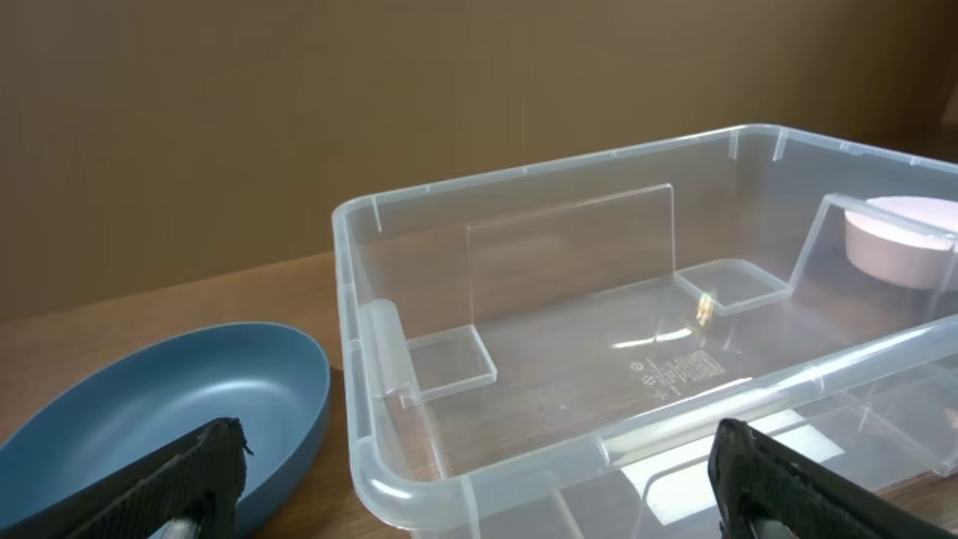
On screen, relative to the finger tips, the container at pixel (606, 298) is higher.
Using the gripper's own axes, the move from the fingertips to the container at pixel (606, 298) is 12 cm right, 15 cm down and 32 cm forward.
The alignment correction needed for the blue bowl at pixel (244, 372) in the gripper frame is 19 cm left and 17 cm down.
